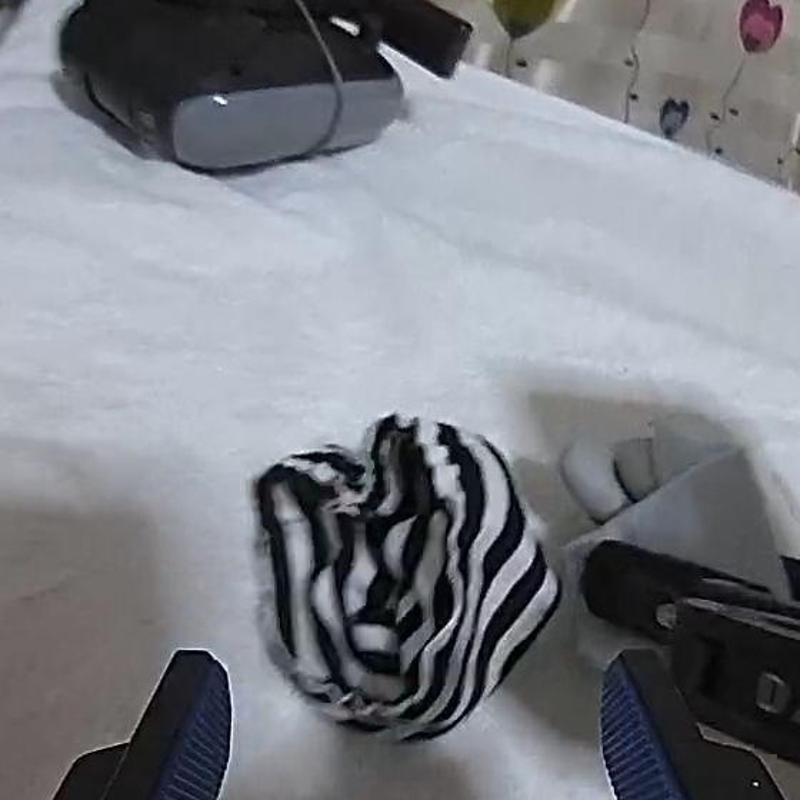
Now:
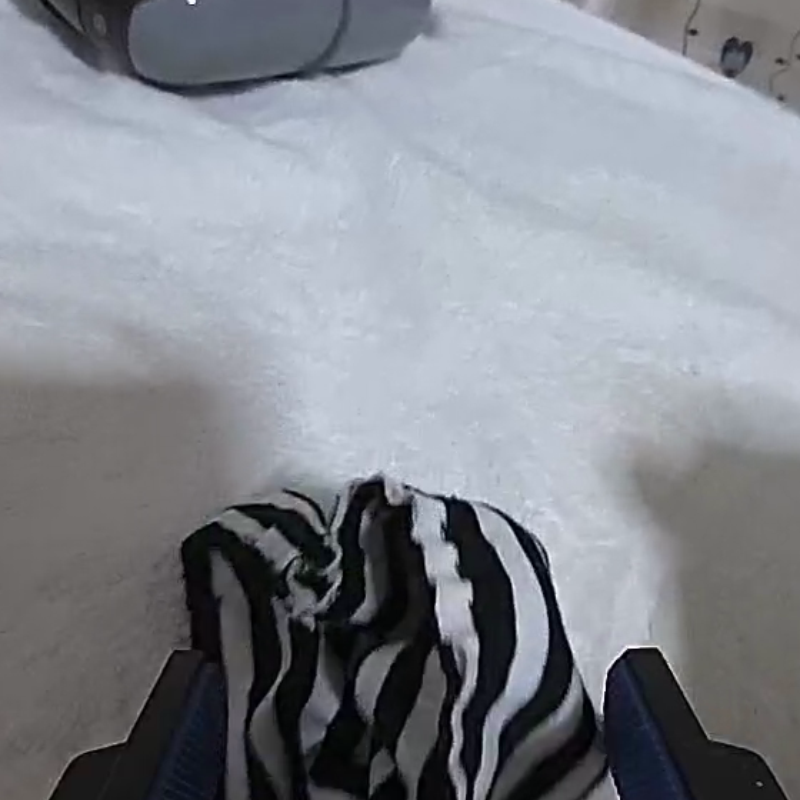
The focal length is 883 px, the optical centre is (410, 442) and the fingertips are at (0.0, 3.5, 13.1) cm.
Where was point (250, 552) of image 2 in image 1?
[307, 478]
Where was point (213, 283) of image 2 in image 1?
[258, 313]
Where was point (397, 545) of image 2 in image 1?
[408, 456]
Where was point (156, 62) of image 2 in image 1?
[193, 150]
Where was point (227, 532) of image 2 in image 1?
[289, 469]
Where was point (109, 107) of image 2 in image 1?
[159, 186]
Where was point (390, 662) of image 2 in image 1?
[407, 530]
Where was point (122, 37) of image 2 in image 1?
[167, 131]
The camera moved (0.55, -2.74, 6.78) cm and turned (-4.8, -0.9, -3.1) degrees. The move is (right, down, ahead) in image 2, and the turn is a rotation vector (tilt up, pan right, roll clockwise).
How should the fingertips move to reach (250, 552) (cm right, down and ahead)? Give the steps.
In image 1: (307, 478)
Lens distortion: small
Without the rotation = (307, 478) rotated by (4.8, 0.9, 3.1) degrees = (321, 399)
Parallax in y = 399 − 552 = -153 px
Pixels from centre = 399 − 442 = -43 px
Depth = (focal length × move down − pixels from centre × move ahead) / parallax = (883 × (-2.74) − (-43) × 6.78) / (-153) = (-2419.42 − (-291.54)) / (-153) = -2127.88 / (-153) = 13.9 cm
Right of the camera = (x − centre x) × depth / focal length = (250 − 410) × 13.9 / 883 = -2.5 cm
Down from the camera = (y − centre y) × depth / focal length = (552 − 442) × 13.9 / 883 = 1.7 cm
Offset = (right, down, depth) − fingertips = (-2.5, 1.7, 13.9) − (0.0, 3.5, 13.1) = (-2.5, -1.8, 0.8) cm
If I closed now, would that point be between the fingertips? maybe
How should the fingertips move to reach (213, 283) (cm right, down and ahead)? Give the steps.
In image 1: (258, 313)
Lens distortion: small
Without the rotation = (258, 313) rotated by (4.8, 0.9, 3.1) degrees = (279, 229)
Parallax in x = 279 − 213 = 66 px
Pixels from centre = 279 − 410 = -131 px
Depth = (focal length × move right − pixels from centre × move ahead) / parallax = (883 × 0.55 − (-131) × 6.78) / 66 = (485.65 − (-888.18)) / 66 = 1373.83 / 66 = 20.8 cm
Right of the camera ≈ -4.8 cm
Down from the camera ≈ -3.9 cm
Offset = (right, down, depth) − fingertips = (-4.8, -3.9, 20.8) − (0.0, 3.5, 13.1) = (-4.8, -7.4, 7.7) cm
If I closed now, would that point be between the fingertips? no
